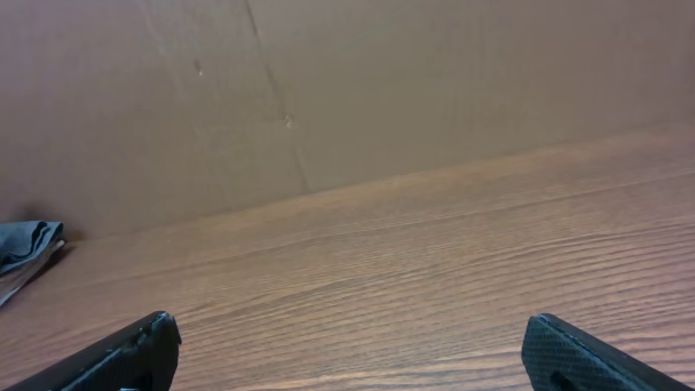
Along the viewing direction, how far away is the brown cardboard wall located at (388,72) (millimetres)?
557 mm.
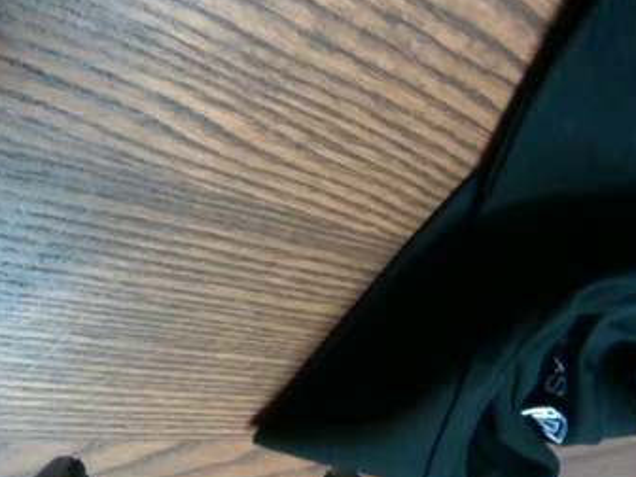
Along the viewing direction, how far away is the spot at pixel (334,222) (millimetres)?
175 mm.
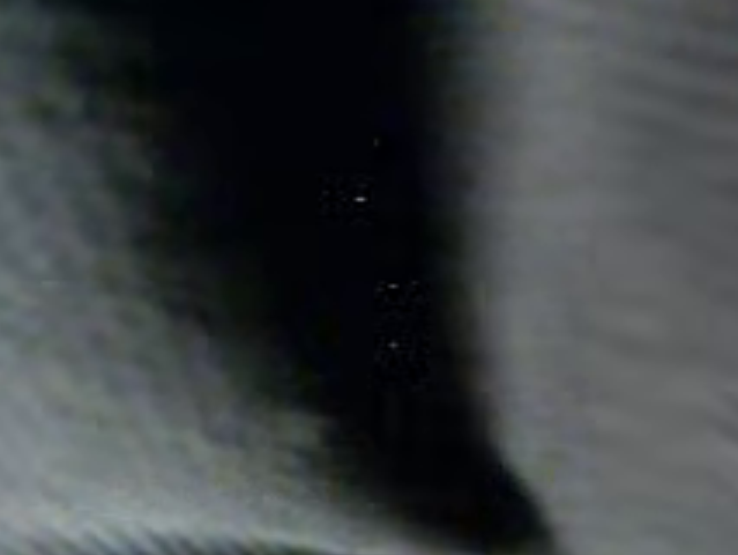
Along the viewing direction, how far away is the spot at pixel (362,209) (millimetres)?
70 mm.
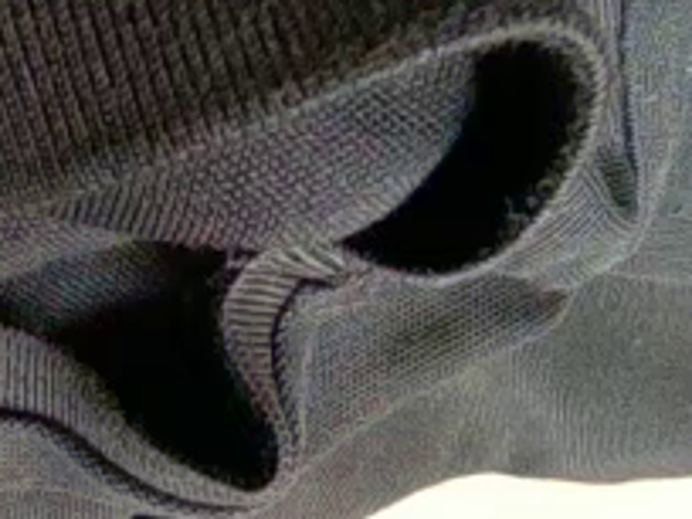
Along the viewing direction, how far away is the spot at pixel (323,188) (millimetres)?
99 mm.
